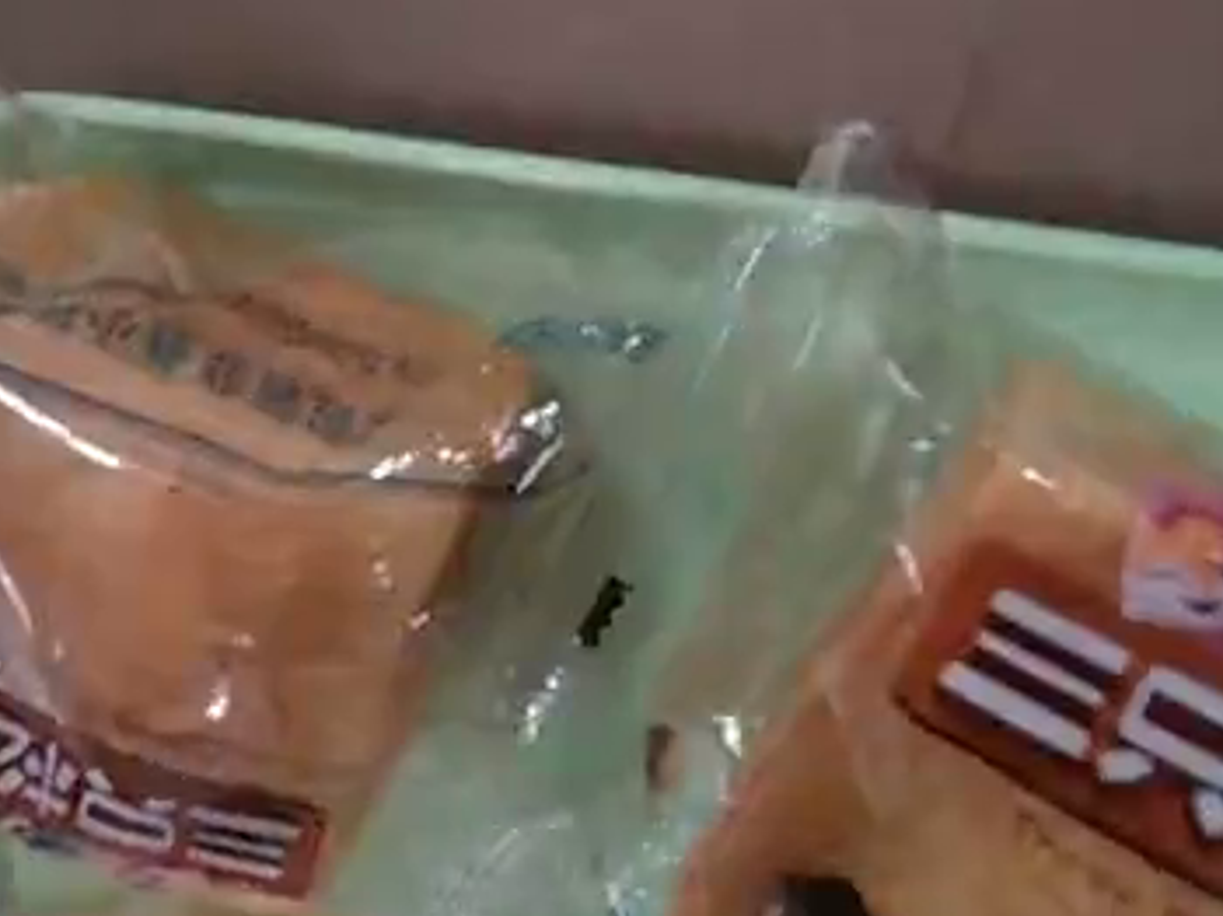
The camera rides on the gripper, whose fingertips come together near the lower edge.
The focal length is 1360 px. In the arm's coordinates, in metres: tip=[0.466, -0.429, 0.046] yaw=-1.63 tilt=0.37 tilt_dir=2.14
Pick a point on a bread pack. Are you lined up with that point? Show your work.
Bread pack: pixel (1196, 795)
Going straight down, the gripper lands at: (508, 707)
Gap right in the image ≈ 0.081 m
Gap up in the image ≈ 0.026 m (measured parallel to the ground, though from here the point appears below the landing spot)
Image right, in the arm's axes = (cos(yaw), sin(yaw)) = (cos(-1.63), sin(-1.63)) = (-0.059, -0.998)
Image up, in the arm's axes = (-sin(yaw), cos(yaw)) = (0.998, -0.059)
Move = gap right × image right + gap up × image up = 0.081 × (-0.059, -0.998) + 0.026 × (0.998, -0.059) = (0.021, -0.082) m
New position = tip + move = (0.466, -0.429) + (0.021, -0.082) = (0.487, -0.511) m
Distance to move = √(0.021² + (-0.082)²) = 0.085 m
Lined up (within 0.02 m)? 0.085 ≥ 0.02, so no
